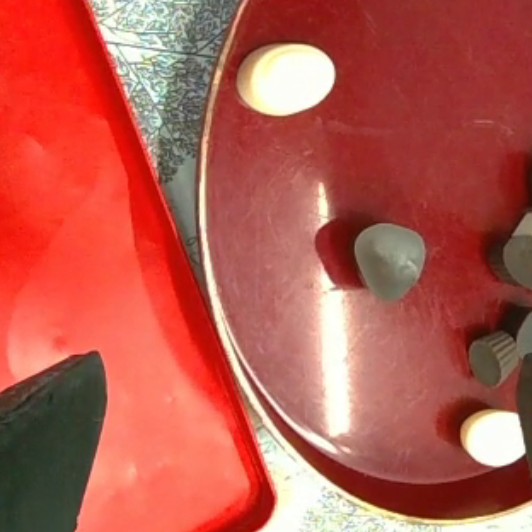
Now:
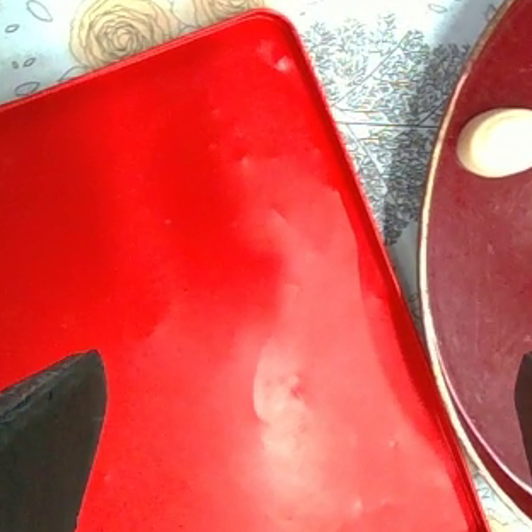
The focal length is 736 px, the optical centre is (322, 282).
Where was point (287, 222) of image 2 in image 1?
[45, 151]
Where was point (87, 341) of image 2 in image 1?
out of view
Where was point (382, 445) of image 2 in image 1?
[158, 402]
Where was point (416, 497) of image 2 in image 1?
[196, 455]
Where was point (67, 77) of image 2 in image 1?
out of view
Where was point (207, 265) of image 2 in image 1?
out of view
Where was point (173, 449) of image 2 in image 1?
out of view
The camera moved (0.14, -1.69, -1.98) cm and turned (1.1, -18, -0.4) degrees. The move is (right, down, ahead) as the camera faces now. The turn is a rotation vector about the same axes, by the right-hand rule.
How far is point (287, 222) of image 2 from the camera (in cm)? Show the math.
Same point in image 1: (45, 151)
Lens distortion: small
Corrected for the turn = (45, 151) rotated by (-1.1, 18, 0.4) degrees = (290, 172)
Shift in y = 172 - 222 = -50 px
Pixels from centre = 172 - 282 = -110 px
Depth = (focal length * move down - pixels from centre * move ahead) / shift = (736 * (-1.69) - (-110) * (-1.98)) / (-50) = (-1243.84 - 217.8) / (-50) = -1461.64 / (-50) = 29.2 cm
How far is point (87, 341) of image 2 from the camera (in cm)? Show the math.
Same point in image 1: out of view, so can't triangulate
Estimated depth ~ 27.7 cm
